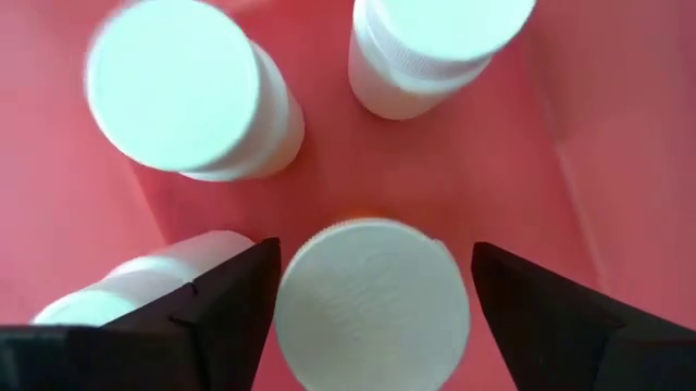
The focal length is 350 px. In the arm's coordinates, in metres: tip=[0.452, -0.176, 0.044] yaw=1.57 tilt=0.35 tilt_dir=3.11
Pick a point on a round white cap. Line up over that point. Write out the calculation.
Round white cap: pixel (373, 315)
Spot straight below the gripper: (383, 260)
Error right in the picture ≈ -0.005 m
Error up in the picture ≈ -0.007 m
Picture right, in the arm's axes = (cos(yaw), sin(yaw)) = (cos(1.57), sin(1.57)) = (0.001, 1.000)
Picture up, in the arm's axes = (-sin(yaw), cos(yaw)) = (-1.000, 0.001)
Move = error right * picture right + error up * picture up = -0.005 * (0.001, 1.000) + (-0.007) * (-1.000, 0.001) = (0.007, -0.005) m
Target = tip + move = (0.452, -0.176) + (0.007, -0.005) = (0.459, -0.181) m
Distance to move = sqrt(0.007^2 + (-0.005)^2) = 0.009 m
Lined up before the move (within 0.02 m)? 0.009 < 0.02, so yes
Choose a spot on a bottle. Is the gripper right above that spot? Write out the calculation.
Bottle: pixel (426, 42)
Spot straight below the gripper: (383, 260)
Error right in the picture ≈ 0.006 m
Error up in the picture ≈ 0.051 m
Picture right, in the arm's axes = (cos(yaw), sin(yaw)) = (cos(1.57), sin(1.57)) = (0.001, 1.000)
Picture up, in the arm's axes = (-sin(yaw), cos(yaw)) = (-1.000, 0.001)
Move = error right * picture right + error up * picture up = 0.006 * (0.001, 1.000) + 0.051 * (-1.000, 0.001) = (-0.051, 0.006) m
Target = tip + move = (0.452, -0.176) + (-0.051, 0.006) = (0.401, -0.170) m
Distance to move = sqrt((-0.051)^2 + 0.006^2) = 0.051 m
Lined up (within 0.02 m)? 0.051 >= 0.02, so no
